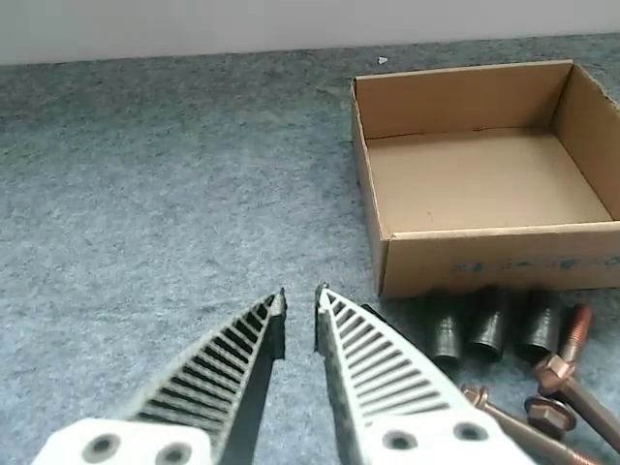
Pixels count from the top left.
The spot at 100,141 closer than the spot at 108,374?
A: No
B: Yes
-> A
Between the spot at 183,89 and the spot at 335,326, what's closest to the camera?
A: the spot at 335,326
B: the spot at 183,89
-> A
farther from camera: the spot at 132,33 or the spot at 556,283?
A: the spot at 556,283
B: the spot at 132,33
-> B
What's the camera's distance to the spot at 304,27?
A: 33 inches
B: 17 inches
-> B
